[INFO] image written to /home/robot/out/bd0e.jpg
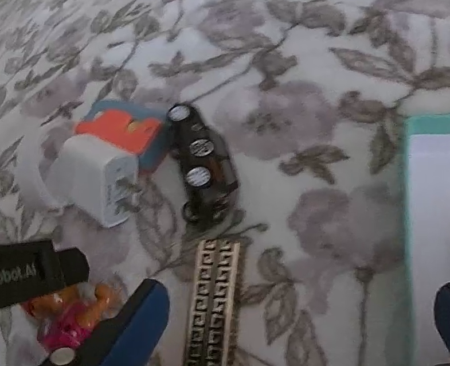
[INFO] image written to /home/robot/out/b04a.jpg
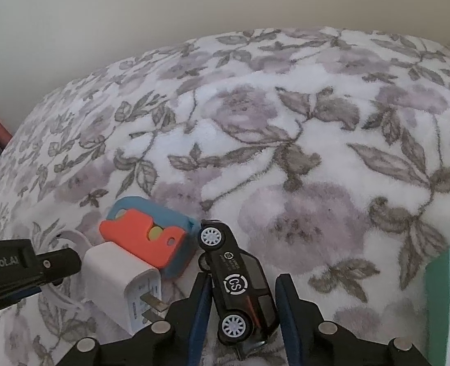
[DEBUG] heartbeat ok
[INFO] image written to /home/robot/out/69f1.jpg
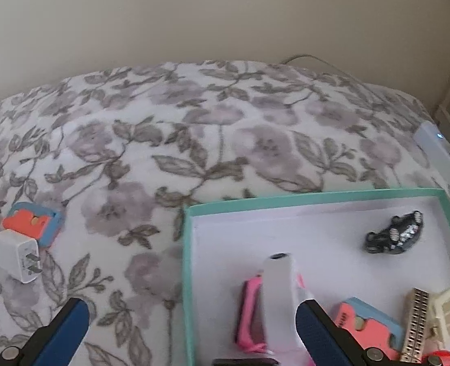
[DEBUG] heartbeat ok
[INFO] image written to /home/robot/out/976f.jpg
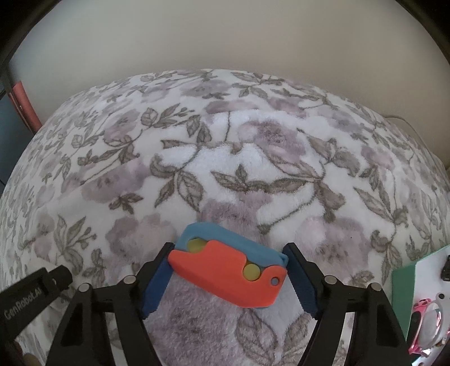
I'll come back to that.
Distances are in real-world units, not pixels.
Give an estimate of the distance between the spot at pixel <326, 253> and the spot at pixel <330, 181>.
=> Approximately 2.7 in.
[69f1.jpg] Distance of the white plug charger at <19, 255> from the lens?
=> It's roughly 6.1 in from the lens.
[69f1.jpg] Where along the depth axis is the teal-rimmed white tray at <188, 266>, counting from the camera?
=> 6.5 in or so.
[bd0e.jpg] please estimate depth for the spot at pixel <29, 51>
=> I'd estimate 15.1 in.
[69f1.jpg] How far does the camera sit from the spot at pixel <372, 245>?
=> 7.2 in, roughly.
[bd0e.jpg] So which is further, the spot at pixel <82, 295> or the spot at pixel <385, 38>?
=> The farther one is the spot at pixel <385, 38>.
